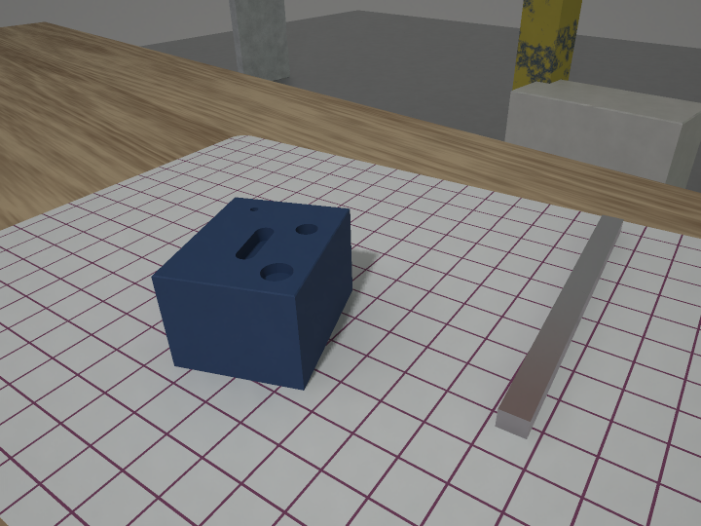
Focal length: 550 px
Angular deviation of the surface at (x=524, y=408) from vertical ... 90°
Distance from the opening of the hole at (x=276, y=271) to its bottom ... 0.005 metres
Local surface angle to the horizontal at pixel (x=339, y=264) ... 90°
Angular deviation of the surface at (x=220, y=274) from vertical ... 90°
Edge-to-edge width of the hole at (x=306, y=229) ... 0.010 metres
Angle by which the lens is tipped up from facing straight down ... 58°
